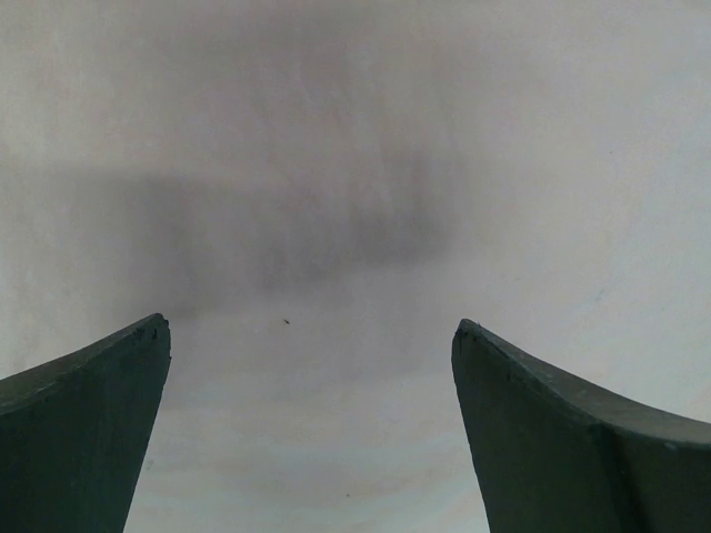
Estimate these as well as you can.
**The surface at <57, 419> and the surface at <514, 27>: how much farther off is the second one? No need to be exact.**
approx. 9 centimetres

